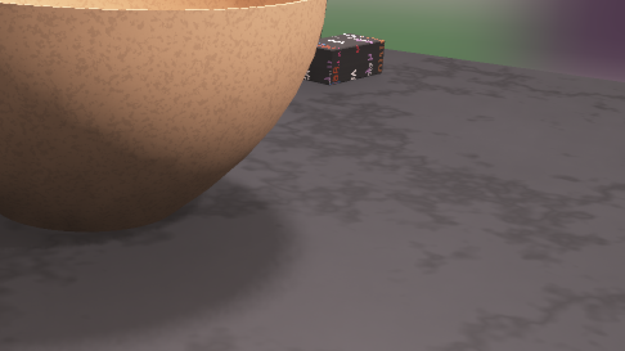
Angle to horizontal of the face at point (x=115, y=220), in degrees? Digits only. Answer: 41
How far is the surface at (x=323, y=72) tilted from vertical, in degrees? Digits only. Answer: 0
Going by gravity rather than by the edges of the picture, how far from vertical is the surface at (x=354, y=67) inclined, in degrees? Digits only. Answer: 0
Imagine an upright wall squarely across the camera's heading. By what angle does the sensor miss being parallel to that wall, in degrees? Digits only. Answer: 17
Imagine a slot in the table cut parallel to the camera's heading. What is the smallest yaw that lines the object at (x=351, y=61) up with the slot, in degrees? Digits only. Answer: 35
